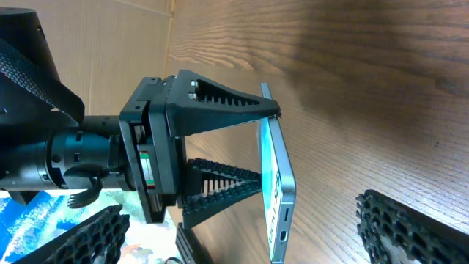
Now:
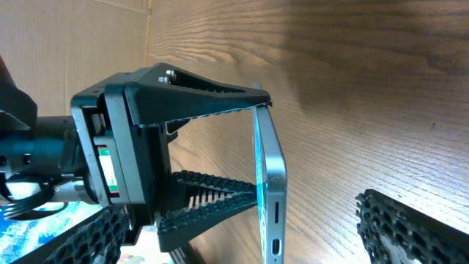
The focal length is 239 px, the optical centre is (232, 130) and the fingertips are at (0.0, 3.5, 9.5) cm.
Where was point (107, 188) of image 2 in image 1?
[144, 182]
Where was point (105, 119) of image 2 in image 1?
[146, 130]
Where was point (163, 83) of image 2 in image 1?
[193, 100]
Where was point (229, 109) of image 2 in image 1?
[245, 121]
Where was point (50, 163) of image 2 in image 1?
[97, 160]
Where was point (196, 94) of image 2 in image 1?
[220, 111]
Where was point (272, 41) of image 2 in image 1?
[289, 52]
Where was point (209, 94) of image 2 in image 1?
[230, 110]
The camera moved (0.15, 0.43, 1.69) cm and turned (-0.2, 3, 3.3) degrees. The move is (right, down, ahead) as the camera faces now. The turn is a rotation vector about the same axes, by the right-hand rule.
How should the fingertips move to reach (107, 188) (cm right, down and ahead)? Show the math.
In image 1: (144, 182)
Lens distortion: small, but the parallax is too slight for a reliable depth
Depth by eye ≈ 12.6 cm
Right of the camera = (x - centre x) * depth / focal length = (107 - 232) * 12.6 / 239 = -6.6 cm
Down from the camera = (y - centre y) * depth / focal length = (188 - 130) * 12.6 / 239 = 3.1 cm
From the fingertips = (right, down, depth) - fingertips = (-6.6, 3.1, 12.6) - (0.0, 3.5, 9.5) = (-6.6, -0.4, 3.1) cm
Between the fingers? no
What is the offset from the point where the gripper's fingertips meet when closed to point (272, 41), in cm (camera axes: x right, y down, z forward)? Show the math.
In image 1: (289, 52)
Lens distortion: small
Without the rotation = (289, 52) rotated by (0.2, -3, -3.3) degrees = (271, 49)
Disparity in y = 49 - 41 = 8 px, too small to triangulate
Depth by eye ≈ 29.8 cm
Right of the camera ≈ 5.1 cm
Down from the camera ≈ -11.2 cm
From the fingertips = (right, down, depth) - fingertips = (5.1, -11.2, 29.8) - (0.0, 3.5, 9.5) = (5.1, -14.7, 20.3) cm
Between the fingers? no
